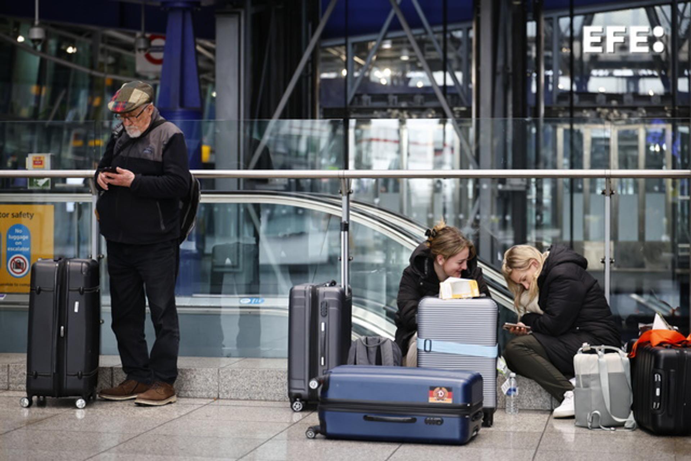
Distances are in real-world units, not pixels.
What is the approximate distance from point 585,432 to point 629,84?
21038mm

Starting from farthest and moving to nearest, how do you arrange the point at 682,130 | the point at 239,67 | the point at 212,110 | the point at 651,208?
the point at 212,110, the point at 239,67, the point at 682,130, the point at 651,208

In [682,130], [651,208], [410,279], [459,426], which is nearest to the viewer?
[459,426]

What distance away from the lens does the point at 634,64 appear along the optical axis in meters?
30.9

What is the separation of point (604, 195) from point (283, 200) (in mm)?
2536

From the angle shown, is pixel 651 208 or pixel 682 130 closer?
pixel 651 208

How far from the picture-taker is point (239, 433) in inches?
400

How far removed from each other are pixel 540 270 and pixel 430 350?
0.93m

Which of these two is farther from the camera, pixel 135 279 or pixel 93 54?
pixel 93 54

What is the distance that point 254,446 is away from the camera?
376 inches

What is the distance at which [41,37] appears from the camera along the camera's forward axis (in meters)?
28.1

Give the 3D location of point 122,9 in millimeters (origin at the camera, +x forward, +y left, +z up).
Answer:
(33171, 3858, 3817)

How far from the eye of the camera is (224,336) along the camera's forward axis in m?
13.0

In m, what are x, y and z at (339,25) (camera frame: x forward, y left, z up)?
(33.24, 0.11, 3.56)

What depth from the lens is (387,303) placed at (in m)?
13.3

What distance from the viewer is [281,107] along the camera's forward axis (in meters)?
31.2

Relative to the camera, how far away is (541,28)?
1245 inches

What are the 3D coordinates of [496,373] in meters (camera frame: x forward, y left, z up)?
(10.68, -0.84, -0.80)

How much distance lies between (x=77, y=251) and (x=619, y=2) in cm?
1966

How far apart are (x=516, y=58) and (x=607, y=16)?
5.44 ft

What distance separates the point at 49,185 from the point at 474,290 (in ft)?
12.2

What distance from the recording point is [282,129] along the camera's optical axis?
14.9m

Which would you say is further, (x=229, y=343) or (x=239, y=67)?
(x=239, y=67)
